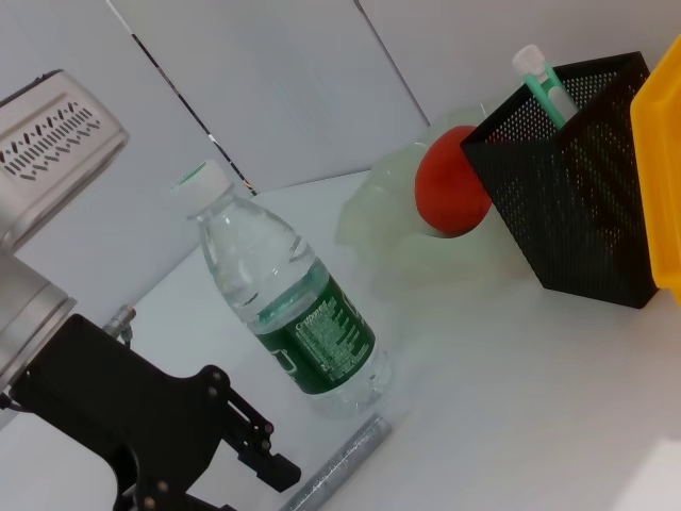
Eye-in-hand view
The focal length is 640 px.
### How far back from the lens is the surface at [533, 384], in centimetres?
Roughly 33.9 centimetres from the viewpoint.

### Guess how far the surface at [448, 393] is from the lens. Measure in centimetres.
Approximately 37.2 centimetres.

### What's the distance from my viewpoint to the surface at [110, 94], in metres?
It's roughly 0.877 metres from the lens.

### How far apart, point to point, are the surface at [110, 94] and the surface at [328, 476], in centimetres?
roughly 69.4 centimetres

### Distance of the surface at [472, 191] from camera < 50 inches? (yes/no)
yes

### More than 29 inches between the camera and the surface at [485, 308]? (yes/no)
no

